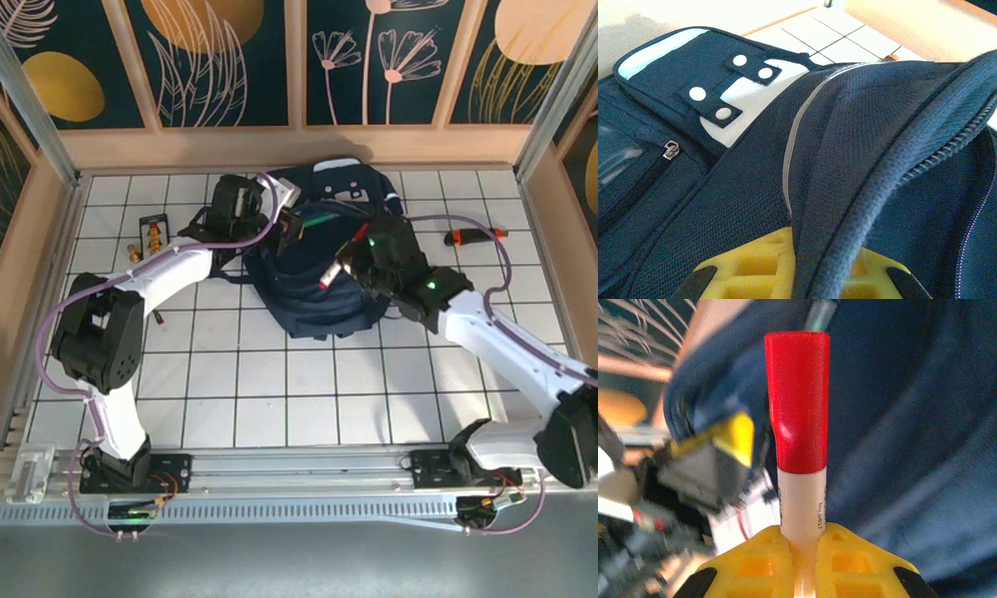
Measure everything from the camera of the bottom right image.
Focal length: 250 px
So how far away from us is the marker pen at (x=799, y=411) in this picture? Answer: About 2.6 inches from the camera.
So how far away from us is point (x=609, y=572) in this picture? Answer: About 7.0 inches from the camera.
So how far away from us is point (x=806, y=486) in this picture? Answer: About 2.9 inches from the camera.
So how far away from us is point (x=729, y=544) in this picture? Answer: About 23.3 inches from the camera.
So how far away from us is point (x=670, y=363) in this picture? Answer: About 22.1 inches from the camera.
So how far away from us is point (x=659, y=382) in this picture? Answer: About 23.8 inches from the camera.
